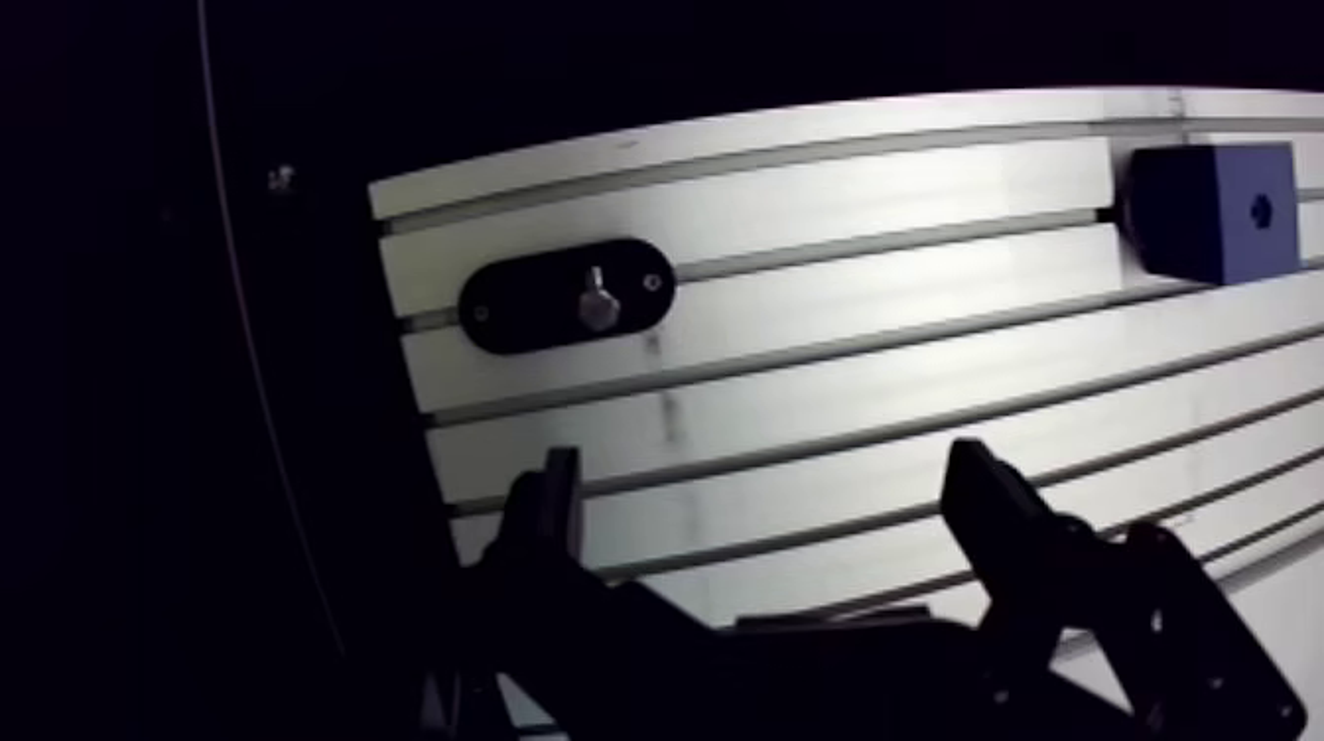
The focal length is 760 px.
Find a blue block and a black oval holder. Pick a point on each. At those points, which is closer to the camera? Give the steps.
Blue block: at (1212, 211), depth ≈ 30.1 cm
Black oval holder: at (568, 296), depth ≈ 35.0 cm
Depths: 30.1 < 35.0
Closer to the camera: blue block
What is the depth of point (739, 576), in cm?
40.0
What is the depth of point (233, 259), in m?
0.36
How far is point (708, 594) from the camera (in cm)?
40.1
